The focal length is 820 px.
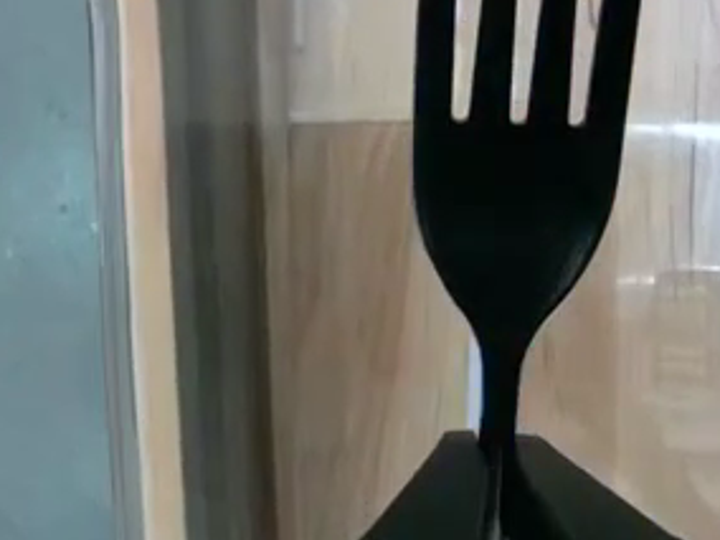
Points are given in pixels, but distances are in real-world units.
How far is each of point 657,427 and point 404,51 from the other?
0.119m

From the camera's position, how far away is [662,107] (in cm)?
20.6

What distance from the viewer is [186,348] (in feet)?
0.718

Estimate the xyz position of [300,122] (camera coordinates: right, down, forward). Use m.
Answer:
(-0.015, -0.039, 0.225)

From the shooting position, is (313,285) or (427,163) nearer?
(427,163)

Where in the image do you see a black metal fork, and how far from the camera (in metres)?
(520, 140), 0.095 metres

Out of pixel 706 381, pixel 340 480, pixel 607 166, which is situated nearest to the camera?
pixel 607 166

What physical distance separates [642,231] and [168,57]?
5.07 inches

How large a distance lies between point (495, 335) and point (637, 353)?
0.422ft

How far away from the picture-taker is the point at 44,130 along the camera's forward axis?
237 mm

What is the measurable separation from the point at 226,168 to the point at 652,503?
0.144 meters

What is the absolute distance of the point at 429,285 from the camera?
22.0 centimetres

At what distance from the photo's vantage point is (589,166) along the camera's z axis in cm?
9.4

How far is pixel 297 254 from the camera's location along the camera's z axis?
0.227 metres

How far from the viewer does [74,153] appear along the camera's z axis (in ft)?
0.769

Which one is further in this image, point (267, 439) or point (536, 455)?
point (267, 439)

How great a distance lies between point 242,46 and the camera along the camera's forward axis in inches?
8.77

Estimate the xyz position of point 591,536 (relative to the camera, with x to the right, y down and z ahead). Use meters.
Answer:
(0.021, 0.024, 0.072)
